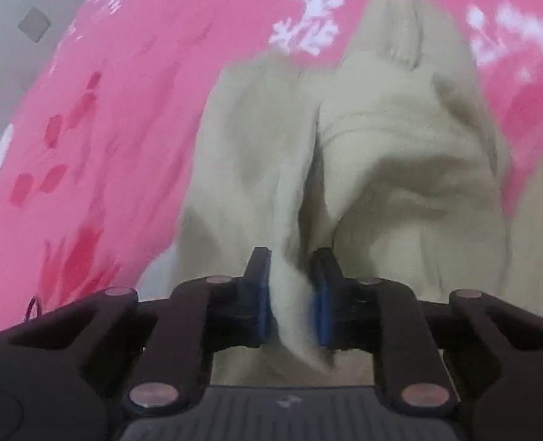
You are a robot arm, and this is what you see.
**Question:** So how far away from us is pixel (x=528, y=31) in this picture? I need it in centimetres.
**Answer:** 27.8

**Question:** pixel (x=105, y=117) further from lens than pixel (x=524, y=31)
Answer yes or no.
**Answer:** yes

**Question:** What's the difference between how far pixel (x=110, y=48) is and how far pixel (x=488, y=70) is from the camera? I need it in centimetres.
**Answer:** 23.1

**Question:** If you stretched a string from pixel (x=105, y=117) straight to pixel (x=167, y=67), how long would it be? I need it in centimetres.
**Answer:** 9.3

